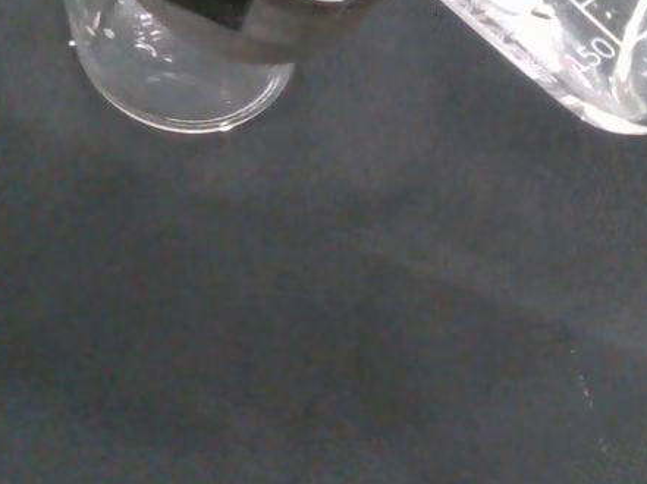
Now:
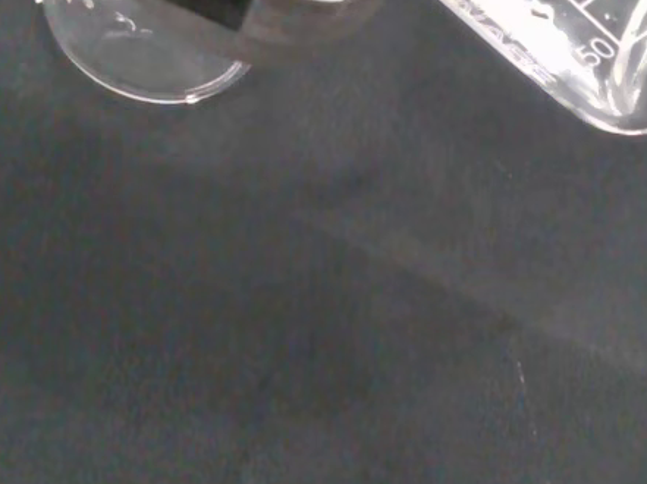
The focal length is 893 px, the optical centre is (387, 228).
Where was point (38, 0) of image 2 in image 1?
[72, 43]
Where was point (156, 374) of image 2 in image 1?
[199, 404]
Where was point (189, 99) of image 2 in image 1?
[223, 126]
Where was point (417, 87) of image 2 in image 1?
[453, 99]
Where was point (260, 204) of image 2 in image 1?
[298, 227]
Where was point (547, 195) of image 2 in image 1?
[600, 200]
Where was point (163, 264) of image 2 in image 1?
[202, 292]
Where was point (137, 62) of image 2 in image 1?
[167, 94]
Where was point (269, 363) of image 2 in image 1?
[315, 387]
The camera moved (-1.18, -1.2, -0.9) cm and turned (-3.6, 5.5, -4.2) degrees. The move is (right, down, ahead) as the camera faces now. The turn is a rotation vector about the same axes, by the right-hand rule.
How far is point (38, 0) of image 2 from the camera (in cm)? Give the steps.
Same point in image 1: (72, 43)
Lens distortion: small
Corrected for the turn = (72, 43) rotated by (3.6, -5.5, 4.2) degrees = (-17, -52)
Parallax in x = -17 - 38 = -55 px
Pixels from centre = -17 - 387 = -404 px
Depth = (focal length × move right - pixels from centre × move ahead) / parallax = (893 × (-1.18) - (-404) × (-0.9)) / (-55) = (-1053.74 - 363.6) / (-55) = -1417.34 / (-55) = 25.8 cm
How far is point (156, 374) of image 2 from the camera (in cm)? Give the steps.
Same point in image 1: (199, 404)
Lens distortion: small
Corrected for the turn = (199, 404) rotated by (3.6, -5.5, 4.2) degrees = (99, 333)
Parallax in x = 99 - 156 = -57 px
Pixels from centre = 99 - 387 = -288 px
Depth = (focal length × move right - pixels from centre × move ahead) / parallax = (893 × (-1.18) - (-288) × (-0.9)) / (-57) = (-1053.74 - 259.2) / (-57) = -1312.94 / (-57) = 23.0 cm
